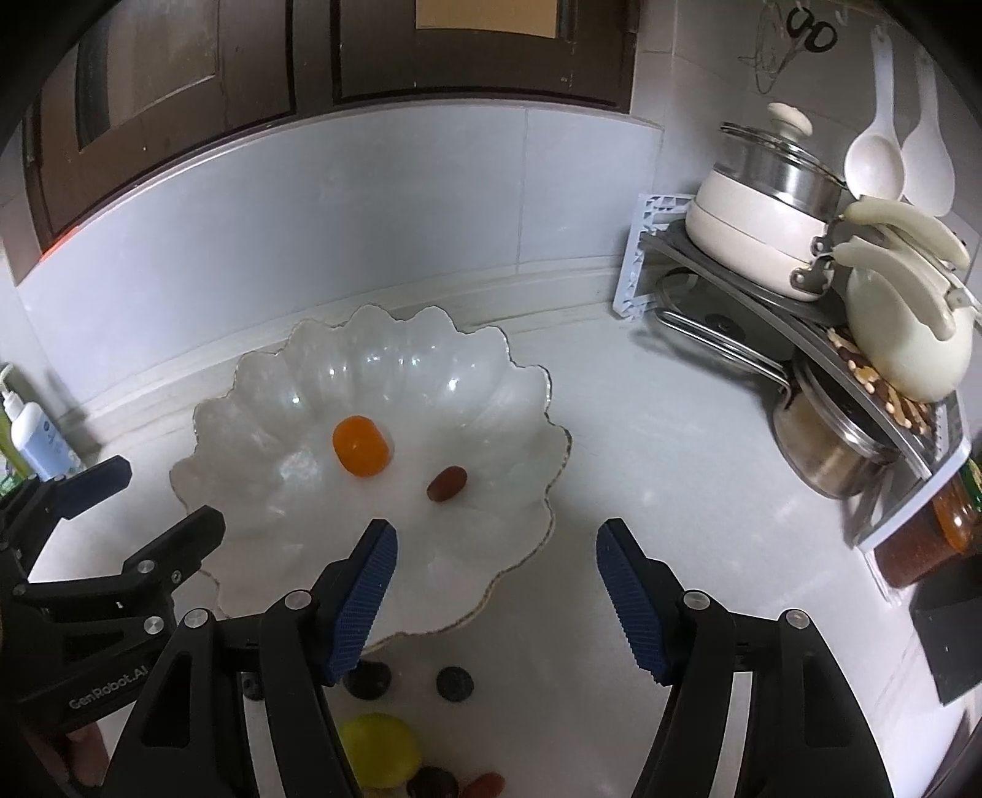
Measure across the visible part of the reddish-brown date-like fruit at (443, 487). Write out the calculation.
Actual size ≈ 3.2 cm
Opposite edges: (431, 500), (463, 468)
Size in pixels = √((463 - 431)² + (500 - 468)²) = 45 px
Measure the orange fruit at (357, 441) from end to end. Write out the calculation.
Actual size ≈ 4.6 cm
Opposite edges: (343, 420), (378, 473)
Size in pixels = √((378 - 343)² + (473 - 420)²) = 64 px
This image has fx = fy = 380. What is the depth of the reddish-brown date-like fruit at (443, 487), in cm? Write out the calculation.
Distance = focal length · actual size / size in pixels = 380 · 3.2 / 45 = 27.0 cm
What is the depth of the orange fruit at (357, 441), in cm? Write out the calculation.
Distance = focal length · actual size / size in pixels = 380 · 4.6 / 64 = 27.3 cm
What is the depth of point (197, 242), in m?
0.236
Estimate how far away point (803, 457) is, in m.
0.281
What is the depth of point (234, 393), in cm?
26.4
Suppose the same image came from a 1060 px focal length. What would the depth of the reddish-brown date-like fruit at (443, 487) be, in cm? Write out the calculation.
Distance = focal length · actual size / size in pixels = 1060 · 3.2 / 45 = 75.4 cm
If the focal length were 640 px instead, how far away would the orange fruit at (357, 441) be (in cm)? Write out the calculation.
Distance = focal length · actual size / size in pixels = 640 · 4.6 / 64 = 46.0 cm
